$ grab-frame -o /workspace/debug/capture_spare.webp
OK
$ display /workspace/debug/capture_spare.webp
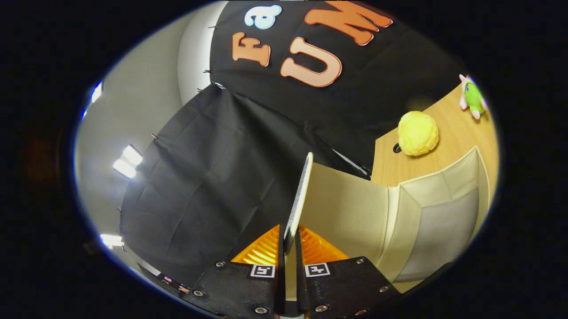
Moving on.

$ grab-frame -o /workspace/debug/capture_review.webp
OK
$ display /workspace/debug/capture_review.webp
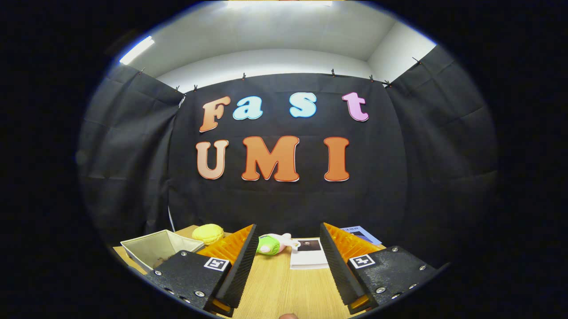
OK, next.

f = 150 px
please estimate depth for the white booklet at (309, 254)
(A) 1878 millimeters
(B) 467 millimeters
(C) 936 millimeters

(B) 467 millimeters

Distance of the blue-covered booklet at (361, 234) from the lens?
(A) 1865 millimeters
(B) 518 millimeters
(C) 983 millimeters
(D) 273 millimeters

(B) 518 millimeters

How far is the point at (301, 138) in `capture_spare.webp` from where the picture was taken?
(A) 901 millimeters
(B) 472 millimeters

(A) 901 millimeters

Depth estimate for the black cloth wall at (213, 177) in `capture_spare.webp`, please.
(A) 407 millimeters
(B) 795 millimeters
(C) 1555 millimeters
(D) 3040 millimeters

(B) 795 millimeters

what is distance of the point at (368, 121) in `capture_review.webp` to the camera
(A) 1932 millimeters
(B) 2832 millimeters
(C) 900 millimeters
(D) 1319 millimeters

(C) 900 millimeters

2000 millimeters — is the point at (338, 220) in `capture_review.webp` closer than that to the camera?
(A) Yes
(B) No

(A) Yes

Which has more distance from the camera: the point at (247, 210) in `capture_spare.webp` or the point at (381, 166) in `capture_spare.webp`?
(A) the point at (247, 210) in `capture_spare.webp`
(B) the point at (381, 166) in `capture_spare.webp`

(A) the point at (247, 210) in `capture_spare.webp`

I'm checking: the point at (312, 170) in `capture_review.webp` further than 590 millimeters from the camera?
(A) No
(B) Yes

(B) Yes

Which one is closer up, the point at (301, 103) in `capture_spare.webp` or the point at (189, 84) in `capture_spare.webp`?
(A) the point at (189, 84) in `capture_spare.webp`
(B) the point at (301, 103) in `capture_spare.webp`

(B) the point at (301, 103) in `capture_spare.webp`

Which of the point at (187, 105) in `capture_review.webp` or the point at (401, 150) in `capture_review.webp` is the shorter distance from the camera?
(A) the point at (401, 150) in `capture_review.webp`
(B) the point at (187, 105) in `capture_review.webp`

(A) the point at (401, 150) in `capture_review.webp`

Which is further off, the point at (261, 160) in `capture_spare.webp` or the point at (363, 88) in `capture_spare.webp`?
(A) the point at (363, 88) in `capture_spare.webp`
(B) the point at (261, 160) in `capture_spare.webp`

(B) the point at (261, 160) in `capture_spare.webp`

